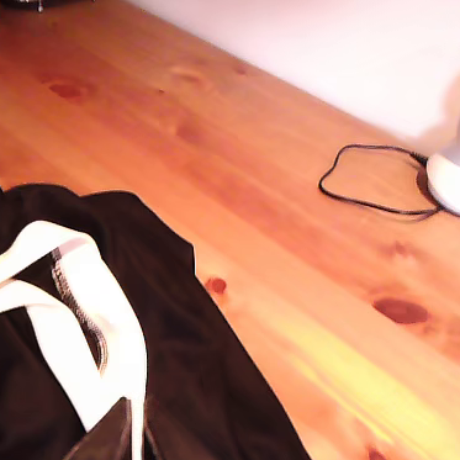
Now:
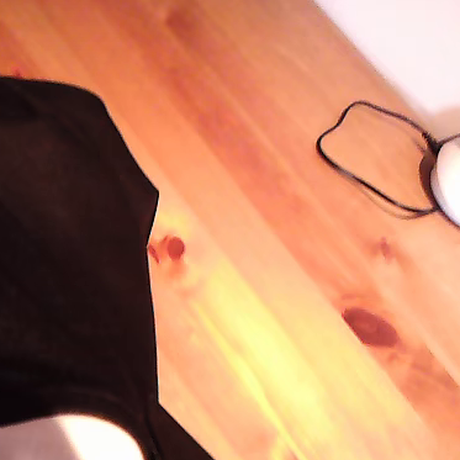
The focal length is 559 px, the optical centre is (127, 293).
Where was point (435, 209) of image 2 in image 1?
[439, 208]
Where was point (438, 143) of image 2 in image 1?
[426, 158]
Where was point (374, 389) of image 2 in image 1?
[416, 356]
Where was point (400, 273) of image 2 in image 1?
[418, 264]
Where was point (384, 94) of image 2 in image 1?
[369, 134]
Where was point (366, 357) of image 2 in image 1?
[403, 333]
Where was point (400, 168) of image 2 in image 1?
[398, 185]
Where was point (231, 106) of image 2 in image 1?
[240, 177]
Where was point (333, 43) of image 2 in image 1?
[315, 110]
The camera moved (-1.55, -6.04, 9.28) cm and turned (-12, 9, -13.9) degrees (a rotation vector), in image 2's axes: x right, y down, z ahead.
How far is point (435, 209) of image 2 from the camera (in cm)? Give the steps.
In image 1: (439, 208)
Lens distortion: small
Corrected for the turn = (439, 208) rotated by (12, -9, 13.9) degrees = (367, 161)
Parallax in x = 367 − 435 = -68 px
Pixels from centre = 367 − 127 = 240 px
Depth = (focal length × move right − pixels from centre × move ahead) / parallax = (559 × (-1.55) − 240 × 9.28) / (-68) = (-866.45 − 2227.2) / (-68) = -3093.65 / (-68) = 45.5 cm
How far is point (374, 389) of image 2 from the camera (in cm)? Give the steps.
In image 1: (416, 356)
Lens distortion: small
Corrected for the turn = (416, 356) rotated by (12, -9, 13.9) degrees = (302, 292)
Parallax in y = 292 − 389 = -97 px
Pixels from centre = 292 − 293 = -1 px
Depth = (focal length × move down − pixels from centre × move ahead) / parallax = (559 × (-6.04) − (-1) × 9.28) / (-97) = (-3376.36 − (-9.28)) / (-97) = -3367.08 / (-97) = 34.7 cm
